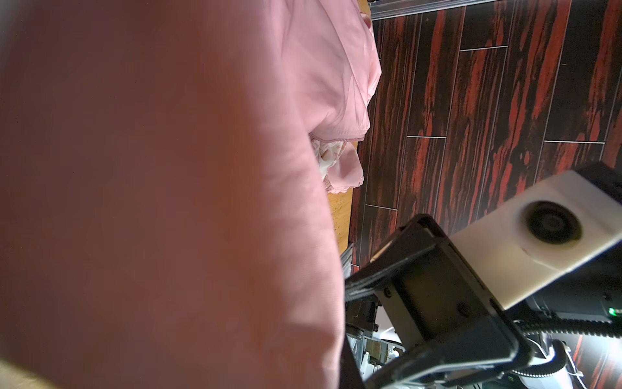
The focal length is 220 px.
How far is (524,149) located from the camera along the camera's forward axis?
584mm

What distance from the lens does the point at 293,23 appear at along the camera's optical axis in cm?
16.2

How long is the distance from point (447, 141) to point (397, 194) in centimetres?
20.5

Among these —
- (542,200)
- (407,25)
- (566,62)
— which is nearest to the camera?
(542,200)

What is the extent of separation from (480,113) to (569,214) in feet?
2.167

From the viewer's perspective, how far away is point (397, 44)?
2.242 ft

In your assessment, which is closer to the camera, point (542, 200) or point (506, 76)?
point (542, 200)

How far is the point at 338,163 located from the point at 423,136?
1.194ft

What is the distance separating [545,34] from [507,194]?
1.252 feet

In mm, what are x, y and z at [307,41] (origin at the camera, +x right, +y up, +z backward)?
(-11, 119, -177)

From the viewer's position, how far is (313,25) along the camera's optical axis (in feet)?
0.591

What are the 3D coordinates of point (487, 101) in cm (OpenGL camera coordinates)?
(46.1, 25.2, -60.6)

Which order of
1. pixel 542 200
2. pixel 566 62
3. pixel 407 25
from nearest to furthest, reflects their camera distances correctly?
pixel 542 200 < pixel 566 62 < pixel 407 25

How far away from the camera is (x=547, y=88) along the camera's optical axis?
1.817 feet

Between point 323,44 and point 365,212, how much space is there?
0.634 metres

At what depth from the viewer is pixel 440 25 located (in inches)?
24.97

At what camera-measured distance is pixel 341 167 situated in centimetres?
48.1

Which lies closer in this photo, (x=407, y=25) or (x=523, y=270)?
(x=523, y=270)

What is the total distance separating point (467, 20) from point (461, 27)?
0.019m

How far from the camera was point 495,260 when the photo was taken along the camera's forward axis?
4.76 inches

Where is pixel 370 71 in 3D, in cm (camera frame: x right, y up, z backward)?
(8.2, 19.7, -36.1)

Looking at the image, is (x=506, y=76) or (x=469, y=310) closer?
(x=469, y=310)

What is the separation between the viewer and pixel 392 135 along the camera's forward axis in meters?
0.716
